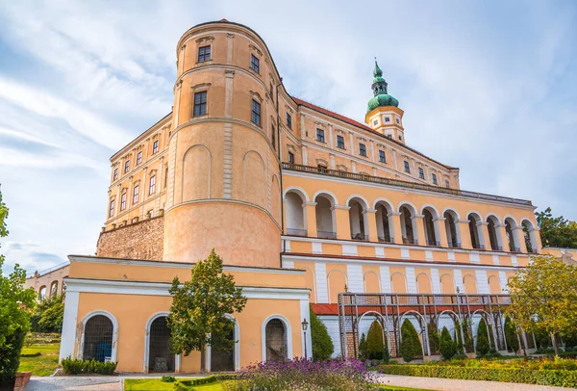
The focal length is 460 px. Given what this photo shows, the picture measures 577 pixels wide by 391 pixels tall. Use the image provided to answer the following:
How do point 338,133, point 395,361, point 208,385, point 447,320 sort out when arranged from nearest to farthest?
point 208,385 → point 395,361 → point 447,320 → point 338,133

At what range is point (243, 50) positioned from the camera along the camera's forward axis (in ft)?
104

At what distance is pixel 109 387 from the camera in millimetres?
15086

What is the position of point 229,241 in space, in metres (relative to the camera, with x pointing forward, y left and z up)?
(26.44, 3.37, -2.60)

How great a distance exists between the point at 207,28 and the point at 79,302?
781 inches

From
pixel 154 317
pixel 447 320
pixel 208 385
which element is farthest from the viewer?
pixel 447 320

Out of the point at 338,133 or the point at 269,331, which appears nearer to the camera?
the point at 269,331

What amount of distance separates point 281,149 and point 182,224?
14.2 metres

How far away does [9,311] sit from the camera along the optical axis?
46.7 ft

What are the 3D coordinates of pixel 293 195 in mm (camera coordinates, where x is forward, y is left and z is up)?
(36625, -417, 38)

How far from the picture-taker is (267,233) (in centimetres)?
2892

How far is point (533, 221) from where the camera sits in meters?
46.4

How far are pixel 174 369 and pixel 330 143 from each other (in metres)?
31.4

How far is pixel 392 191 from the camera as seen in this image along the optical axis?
3894 centimetres

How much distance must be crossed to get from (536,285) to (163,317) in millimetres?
19584

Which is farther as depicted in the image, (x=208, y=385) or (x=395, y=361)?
(x=395, y=361)

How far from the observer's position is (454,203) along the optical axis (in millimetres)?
42125

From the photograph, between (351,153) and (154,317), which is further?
(351,153)

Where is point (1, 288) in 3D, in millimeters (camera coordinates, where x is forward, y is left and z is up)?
(14789, 9139, -2954)

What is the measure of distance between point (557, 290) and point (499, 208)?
21595mm

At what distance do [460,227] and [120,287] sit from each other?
1205 inches

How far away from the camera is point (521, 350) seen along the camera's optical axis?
98.0ft

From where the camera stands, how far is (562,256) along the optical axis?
4744cm
